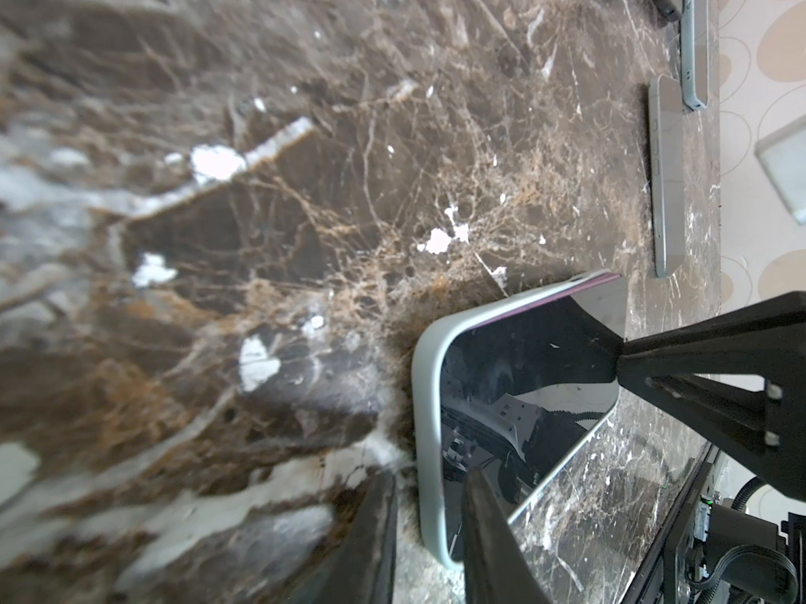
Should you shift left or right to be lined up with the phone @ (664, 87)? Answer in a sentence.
To bring the tool in line with the phone @ (664, 87), nudge it right.
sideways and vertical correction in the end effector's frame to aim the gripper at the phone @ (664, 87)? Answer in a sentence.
In the end effector's frame, pointing the fingers straight at the phone @ (664, 87) calls for a shift of 186 mm right and 100 mm up.
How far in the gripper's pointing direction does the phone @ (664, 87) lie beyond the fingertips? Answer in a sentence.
The axial distance from the jaws to the phone @ (664, 87) is 241 mm.
